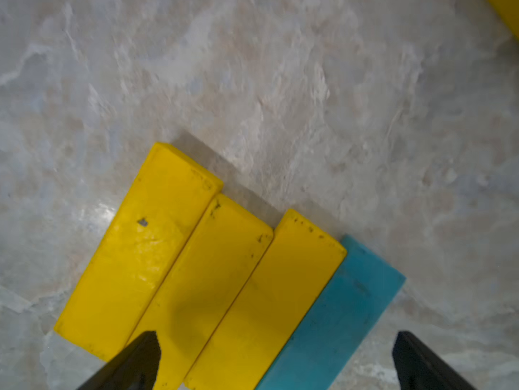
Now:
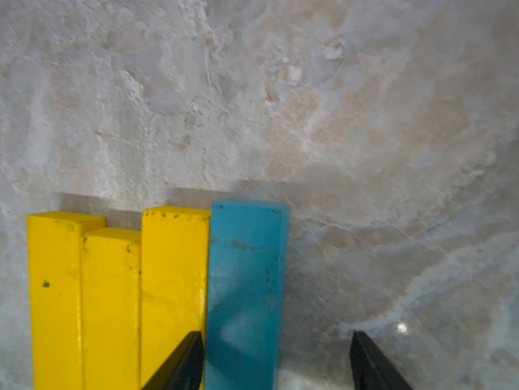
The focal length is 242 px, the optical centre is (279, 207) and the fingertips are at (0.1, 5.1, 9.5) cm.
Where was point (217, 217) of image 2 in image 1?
[354, 257]
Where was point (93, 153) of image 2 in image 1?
[243, 115]
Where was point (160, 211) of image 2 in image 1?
[309, 224]
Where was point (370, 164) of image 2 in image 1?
[459, 270]
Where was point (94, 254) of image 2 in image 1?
[220, 224]
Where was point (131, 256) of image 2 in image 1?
[258, 246]
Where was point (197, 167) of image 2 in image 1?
[337, 194]
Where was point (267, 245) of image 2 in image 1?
[380, 297]
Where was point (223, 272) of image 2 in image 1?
[334, 299]
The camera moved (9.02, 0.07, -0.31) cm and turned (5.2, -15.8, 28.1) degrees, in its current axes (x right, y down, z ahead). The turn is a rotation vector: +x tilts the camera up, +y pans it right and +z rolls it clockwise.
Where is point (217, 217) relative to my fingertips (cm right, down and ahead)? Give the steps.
Same point in image 1: (354, 257)
Lens distortion: small
Without the rotation = (354, 257) rotated by (-5.2, 15.8, -28.1) degrees = (460, 222)
Parallax in x = 460 − 217 = 243 px
Pixels from centre = 460 − 279 = 181 px
Depth = (focal length × move right − pixels from centre × move ahead) ÷ parallax = (242 × 9.02 − 181 × (-0.31)) ÷ 243 = (2182.84 − (-56.11)) ÷ 243 = 2238.95 ÷ 243 = 9.2 cm
Right of the camera = (x − centre x) × depth ÷ focal length = (217 − 279) × 9.2 ÷ 242 = -2.4 cm
Down from the camera = (y − centre y) × depth ÷ focal length = (217 − 207) × 9.2 ÷ 242 = 0.4 cm
From the fingertips = (right, down, depth) − fingertips = (-2.4, 0.4, 9.2) − (0.1, 5.1, 9.5) = (-2.5, -4.7, -0.3) cm
Between the fingers? no
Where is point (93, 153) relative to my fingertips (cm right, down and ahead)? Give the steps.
Same point in image 1: (243, 115)
Lens distortion: small
Without the rotation = (243, 115) rotated by (-5.2, 15.8, -28.1) degrees = (276, 151)
Parallax in x = 276 − 93 = 183 px
Pixels from centre = 276 − 279 = -3 px
Depth = (focal length × move right − pixels from centre × move ahead) ÷ parallax = (242 × 9.02 − (-3) × (-0.31)) ÷ 183 = (2182.84 − 0.93) ÷ 183 = 2181.91 ÷ 183 = 11.9 cm
Right of the camera ≈ -9.2 cm
Down from the camera ≈ -2.5 cm
From the fingertips = (right, down, depth) − fingertips = (-9.2, -2.5, 11.9) − (0.1, 5.1, 9.5) = (-9.3, -7.6, 2.4) cm
Between the fingers? no
